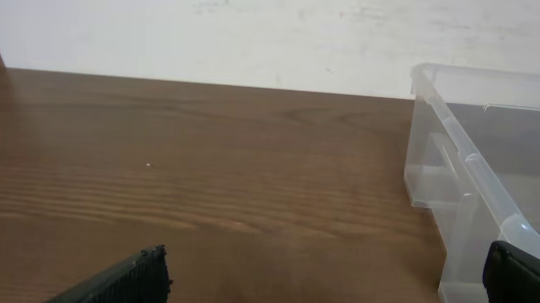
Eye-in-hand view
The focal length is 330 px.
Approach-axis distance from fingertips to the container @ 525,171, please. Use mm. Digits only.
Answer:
290
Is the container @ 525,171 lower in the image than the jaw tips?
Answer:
no
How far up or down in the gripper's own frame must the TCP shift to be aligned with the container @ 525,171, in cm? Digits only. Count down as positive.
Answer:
+14.4
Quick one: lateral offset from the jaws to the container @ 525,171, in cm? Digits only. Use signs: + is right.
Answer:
+26.1
